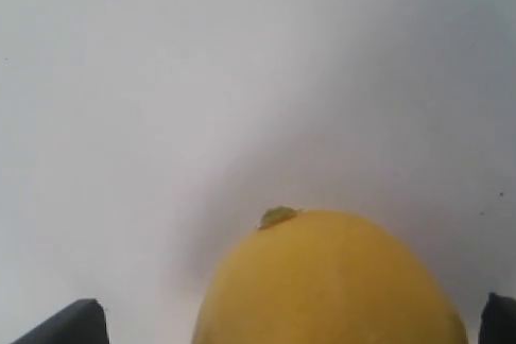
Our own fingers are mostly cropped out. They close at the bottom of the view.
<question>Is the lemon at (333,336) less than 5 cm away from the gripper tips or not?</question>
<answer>yes</answer>
